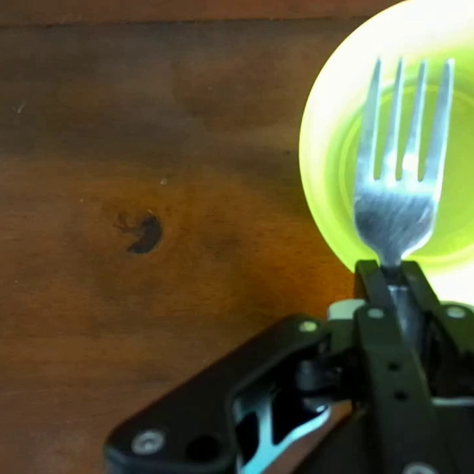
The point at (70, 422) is zero centimetres above the work surface.
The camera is twenty-two centimetres above the work surface.
